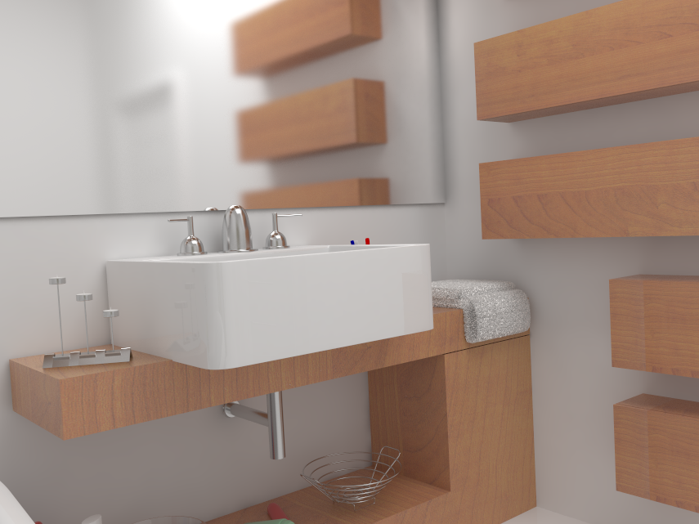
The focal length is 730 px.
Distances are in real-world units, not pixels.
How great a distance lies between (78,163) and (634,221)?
1.44m

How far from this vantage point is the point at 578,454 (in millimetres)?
2309

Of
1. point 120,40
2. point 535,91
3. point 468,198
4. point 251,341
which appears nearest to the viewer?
point 251,341

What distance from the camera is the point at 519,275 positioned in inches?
95.8

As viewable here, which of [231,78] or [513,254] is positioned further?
[513,254]

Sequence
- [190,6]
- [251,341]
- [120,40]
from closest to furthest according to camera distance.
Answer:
[251,341], [120,40], [190,6]

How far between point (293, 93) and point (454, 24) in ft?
2.37

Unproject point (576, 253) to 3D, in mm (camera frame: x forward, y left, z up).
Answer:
(2258, -709, 28)

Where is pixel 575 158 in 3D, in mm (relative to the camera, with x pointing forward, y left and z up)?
(2052, -642, 292)

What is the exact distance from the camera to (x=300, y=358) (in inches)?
71.4

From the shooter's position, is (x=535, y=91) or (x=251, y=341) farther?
(x=535, y=91)

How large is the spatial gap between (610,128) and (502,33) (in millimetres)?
526

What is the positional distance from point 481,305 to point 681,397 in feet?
2.00

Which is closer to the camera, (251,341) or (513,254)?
(251,341)

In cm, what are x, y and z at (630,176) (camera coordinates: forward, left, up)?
(193, -75, 23)

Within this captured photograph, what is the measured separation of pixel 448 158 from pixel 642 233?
2.90ft

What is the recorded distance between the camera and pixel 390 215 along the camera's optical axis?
249 centimetres

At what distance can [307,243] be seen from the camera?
2270 mm

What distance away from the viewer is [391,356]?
79.2 inches

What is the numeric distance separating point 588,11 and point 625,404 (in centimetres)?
109

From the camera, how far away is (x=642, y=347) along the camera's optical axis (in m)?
1.94

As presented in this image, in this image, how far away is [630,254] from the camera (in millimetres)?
2121

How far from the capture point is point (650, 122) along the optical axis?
2045 millimetres
